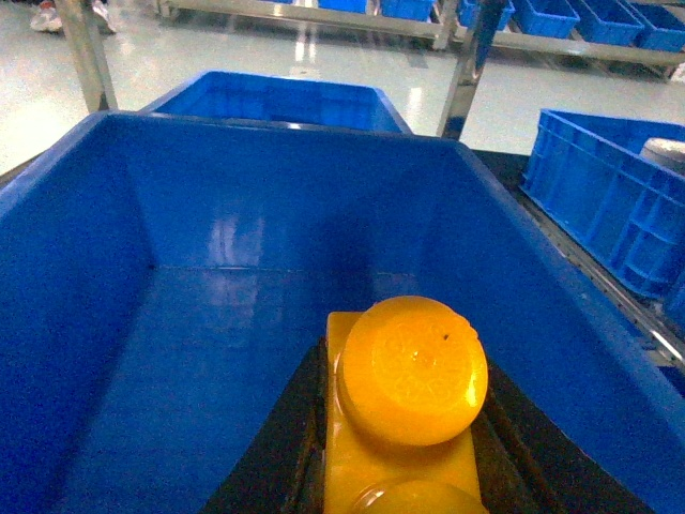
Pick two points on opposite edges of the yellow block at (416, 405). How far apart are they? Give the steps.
Actual size: about 2.6 cm
Edges: (326, 405), (482, 405)
Size in the image = 482 - 326 = 156 px
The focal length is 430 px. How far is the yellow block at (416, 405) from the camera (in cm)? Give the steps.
Depth = focal length * actual size / size in the image = 430 * 2.6 / 156 = 7.2 cm
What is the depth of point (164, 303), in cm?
43.8
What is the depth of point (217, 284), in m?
0.470
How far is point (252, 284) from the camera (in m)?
0.477
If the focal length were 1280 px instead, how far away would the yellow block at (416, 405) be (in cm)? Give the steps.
Depth = focal length * actual size / size in the image = 1280 * 2.6 / 156 = 21.3 cm
